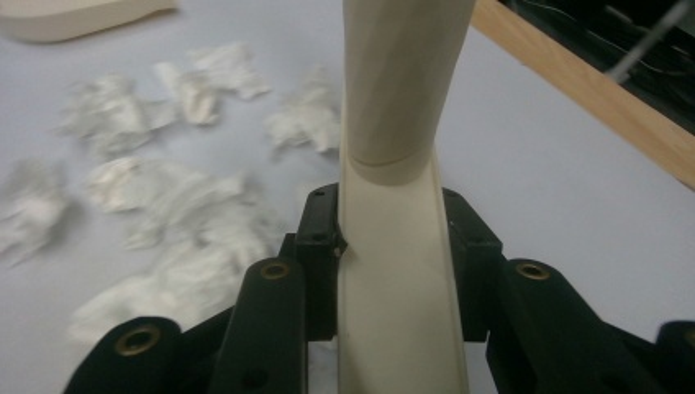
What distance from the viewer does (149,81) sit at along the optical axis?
0.695 feet

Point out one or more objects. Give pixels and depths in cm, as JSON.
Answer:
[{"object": "small brush", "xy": [402, 215], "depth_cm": 8.7}]

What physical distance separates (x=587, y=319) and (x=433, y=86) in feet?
0.157

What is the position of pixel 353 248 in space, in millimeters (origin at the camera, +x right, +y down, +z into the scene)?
(1, 12, 82)

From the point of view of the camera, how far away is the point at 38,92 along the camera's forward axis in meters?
0.195

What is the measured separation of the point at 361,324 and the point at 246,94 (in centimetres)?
18.2

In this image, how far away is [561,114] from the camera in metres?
0.256

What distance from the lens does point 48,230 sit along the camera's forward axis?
15.7cm

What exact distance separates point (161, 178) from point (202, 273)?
6.2 cm

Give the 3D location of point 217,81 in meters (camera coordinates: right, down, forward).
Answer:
(-0.080, -0.071, 0.220)

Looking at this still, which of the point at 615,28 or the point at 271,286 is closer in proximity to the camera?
the point at 271,286

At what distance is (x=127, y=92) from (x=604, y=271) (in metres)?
0.285

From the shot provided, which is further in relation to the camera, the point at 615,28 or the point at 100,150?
the point at 615,28

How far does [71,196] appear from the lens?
167 millimetres

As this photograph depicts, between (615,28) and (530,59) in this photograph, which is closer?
(530,59)

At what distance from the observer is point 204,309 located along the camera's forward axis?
0.142 metres

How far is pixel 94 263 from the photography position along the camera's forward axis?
0.153 meters

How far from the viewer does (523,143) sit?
9.22 inches
